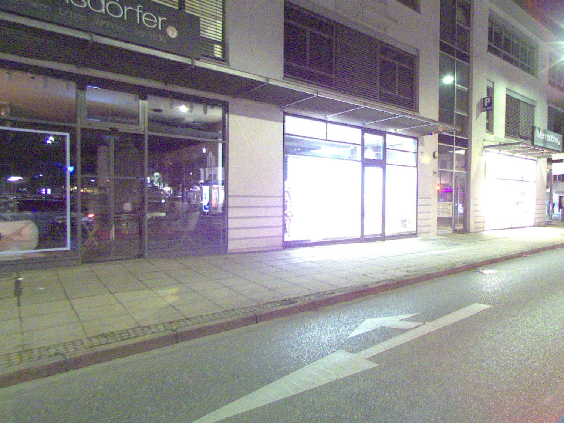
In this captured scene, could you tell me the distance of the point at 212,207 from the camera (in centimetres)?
1168

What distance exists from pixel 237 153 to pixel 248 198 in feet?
3.56

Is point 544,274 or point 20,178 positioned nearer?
point 544,274

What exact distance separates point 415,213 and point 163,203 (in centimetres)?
978

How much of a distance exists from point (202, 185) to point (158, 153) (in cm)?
381

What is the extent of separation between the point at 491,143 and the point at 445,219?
12.4 feet

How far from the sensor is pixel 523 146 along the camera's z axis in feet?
53.1

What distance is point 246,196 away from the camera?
9.07 meters

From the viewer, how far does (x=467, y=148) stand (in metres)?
15.5

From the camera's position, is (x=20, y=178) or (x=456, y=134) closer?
(x=456, y=134)

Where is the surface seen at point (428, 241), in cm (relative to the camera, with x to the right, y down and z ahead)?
(479, 94, 1174)

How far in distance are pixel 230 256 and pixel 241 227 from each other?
0.92 m

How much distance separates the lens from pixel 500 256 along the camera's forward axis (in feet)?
30.0

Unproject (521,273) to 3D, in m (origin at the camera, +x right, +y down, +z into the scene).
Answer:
(5.07, 1.25, 7.53)

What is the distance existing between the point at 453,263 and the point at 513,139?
519 inches

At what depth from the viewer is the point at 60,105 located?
31.0 ft

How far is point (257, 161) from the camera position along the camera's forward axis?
9195 millimetres

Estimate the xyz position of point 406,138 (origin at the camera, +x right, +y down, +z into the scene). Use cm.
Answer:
(469, -265, 1358)

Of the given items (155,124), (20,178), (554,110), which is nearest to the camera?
(155,124)

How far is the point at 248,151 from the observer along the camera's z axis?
9047 mm

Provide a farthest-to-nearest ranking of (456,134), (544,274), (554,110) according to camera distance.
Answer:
(554,110) > (456,134) > (544,274)

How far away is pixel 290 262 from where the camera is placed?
7.83 metres

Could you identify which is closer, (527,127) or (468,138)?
(468,138)
